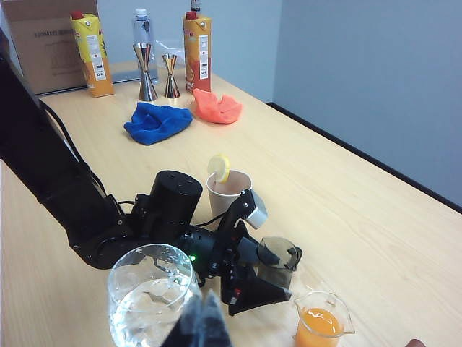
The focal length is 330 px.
How far is the goblet located at [152, 296] beyond where the jaws currently end, along the gripper axis (mm)? A rough figure will do.
114 millimeters
right of the claw: the goblet located at [152, 296]? Yes or no?
No
